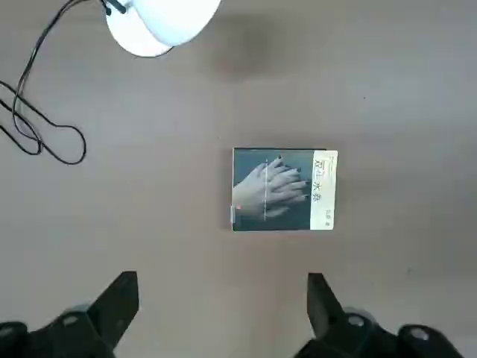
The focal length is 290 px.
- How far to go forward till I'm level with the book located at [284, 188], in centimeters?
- Approximately 42.7 centimeters.
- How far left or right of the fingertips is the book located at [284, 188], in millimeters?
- Right 90 millimeters.
